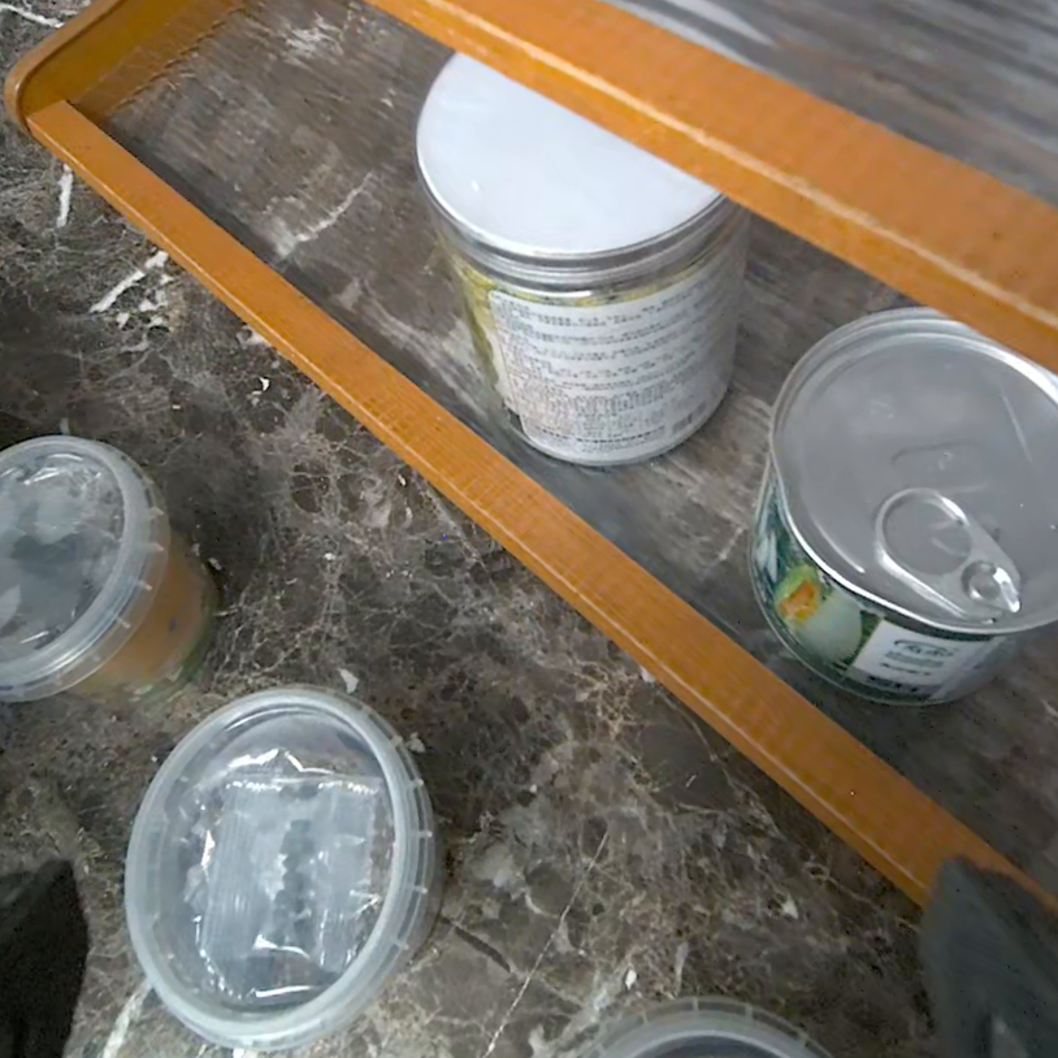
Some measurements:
| estimated width of the white-lidded jar at pixel (281, 884) | 7.0 cm |
